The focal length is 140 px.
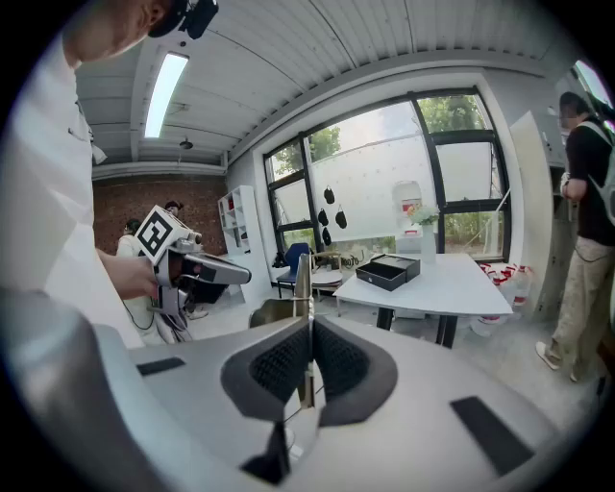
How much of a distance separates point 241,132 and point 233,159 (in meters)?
0.67

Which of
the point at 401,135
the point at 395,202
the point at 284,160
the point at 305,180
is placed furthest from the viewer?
the point at 284,160

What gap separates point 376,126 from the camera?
1534 mm

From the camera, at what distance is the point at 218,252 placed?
2845 millimetres

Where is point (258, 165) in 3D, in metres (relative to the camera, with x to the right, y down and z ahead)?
(-1.007, -1.488, 2.465)

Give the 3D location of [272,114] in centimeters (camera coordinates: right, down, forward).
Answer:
(-61.3, -205.3, 180.5)

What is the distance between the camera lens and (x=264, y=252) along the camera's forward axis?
8.430 feet

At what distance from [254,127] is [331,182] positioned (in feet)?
5.69

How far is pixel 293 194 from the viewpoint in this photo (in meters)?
2.49

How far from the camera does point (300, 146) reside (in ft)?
6.91

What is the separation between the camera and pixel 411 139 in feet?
4.43

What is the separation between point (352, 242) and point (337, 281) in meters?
0.75

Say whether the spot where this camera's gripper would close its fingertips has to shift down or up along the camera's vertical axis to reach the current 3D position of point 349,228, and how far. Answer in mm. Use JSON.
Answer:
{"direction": "up", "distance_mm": 281}

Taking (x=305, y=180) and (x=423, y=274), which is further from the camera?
(x=305, y=180)

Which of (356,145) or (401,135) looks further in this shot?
(356,145)

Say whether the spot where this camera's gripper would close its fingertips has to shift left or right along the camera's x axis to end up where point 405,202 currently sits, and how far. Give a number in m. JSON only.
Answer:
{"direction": "right", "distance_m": 0.821}

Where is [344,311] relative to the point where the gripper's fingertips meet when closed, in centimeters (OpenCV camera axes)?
(40.6, 75.8, 150.4)

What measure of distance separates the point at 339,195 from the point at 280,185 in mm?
1174

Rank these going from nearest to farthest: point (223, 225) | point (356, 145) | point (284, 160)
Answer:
point (356, 145), point (284, 160), point (223, 225)

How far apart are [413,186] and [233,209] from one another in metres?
2.69

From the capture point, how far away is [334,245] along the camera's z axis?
7.288ft

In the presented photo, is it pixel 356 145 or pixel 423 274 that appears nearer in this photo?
pixel 423 274

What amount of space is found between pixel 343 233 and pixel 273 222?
1.38 m

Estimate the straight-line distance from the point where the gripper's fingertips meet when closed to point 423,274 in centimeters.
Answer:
80.7

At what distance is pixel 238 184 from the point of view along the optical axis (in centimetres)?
271.7

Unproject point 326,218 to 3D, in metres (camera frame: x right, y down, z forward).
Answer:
(0.234, -0.391, 2.196)

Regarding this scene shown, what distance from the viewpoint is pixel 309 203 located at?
7.265ft
